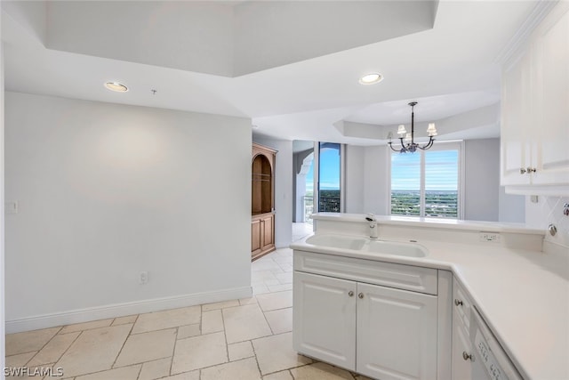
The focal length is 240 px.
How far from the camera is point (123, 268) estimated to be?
2.57 meters

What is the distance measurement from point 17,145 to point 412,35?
3300 millimetres

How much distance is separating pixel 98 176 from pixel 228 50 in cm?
184

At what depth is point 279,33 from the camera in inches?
66.2

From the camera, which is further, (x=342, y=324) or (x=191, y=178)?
(x=191, y=178)

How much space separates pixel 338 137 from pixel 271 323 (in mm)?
3772

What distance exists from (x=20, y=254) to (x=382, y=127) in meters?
5.84

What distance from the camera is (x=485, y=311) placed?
0.89m

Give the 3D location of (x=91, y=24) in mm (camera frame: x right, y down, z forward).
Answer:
(-1255, -1073, 1574)

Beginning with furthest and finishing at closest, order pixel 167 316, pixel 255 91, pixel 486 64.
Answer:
pixel 167 316
pixel 255 91
pixel 486 64

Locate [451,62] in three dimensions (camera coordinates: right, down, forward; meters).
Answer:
(1.13, -0.86, 1.64)

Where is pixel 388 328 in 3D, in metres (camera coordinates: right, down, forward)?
(0.67, 0.89, 1.55)

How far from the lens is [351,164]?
592 centimetres

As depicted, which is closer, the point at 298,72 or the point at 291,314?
the point at 298,72

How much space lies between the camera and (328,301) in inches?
68.2

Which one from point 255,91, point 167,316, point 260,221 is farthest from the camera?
point 260,221

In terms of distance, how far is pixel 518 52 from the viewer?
4.59 ft

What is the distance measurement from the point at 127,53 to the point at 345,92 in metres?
1.70

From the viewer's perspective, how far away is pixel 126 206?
2.56 metres

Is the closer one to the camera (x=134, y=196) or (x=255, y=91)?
(x=255, y=91)

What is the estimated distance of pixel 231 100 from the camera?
2.38 metres

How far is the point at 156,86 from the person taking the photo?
208 centimetres

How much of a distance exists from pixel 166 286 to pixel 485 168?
6031 millimetres
